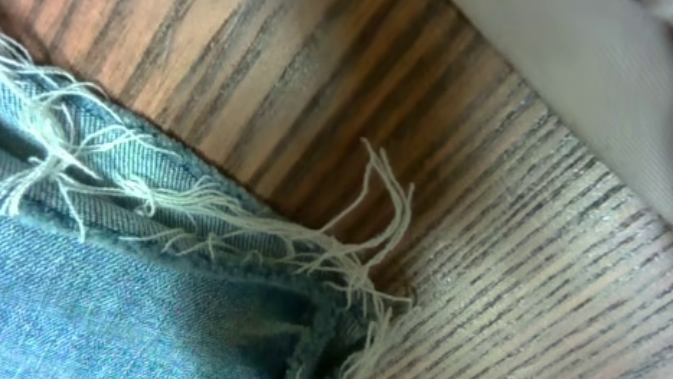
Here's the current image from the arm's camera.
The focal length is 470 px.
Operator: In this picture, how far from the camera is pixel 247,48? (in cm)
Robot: 7.0cm.
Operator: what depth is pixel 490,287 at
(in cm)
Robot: 8.3cm.
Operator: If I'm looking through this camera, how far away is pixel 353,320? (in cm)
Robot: 8.5cm.
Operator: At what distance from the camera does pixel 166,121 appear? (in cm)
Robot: 7.6cm.
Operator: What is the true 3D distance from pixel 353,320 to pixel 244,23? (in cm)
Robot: 5.4cm.
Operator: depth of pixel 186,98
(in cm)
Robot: 7.4cm.
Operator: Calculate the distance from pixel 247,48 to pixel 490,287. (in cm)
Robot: 5.7cm.
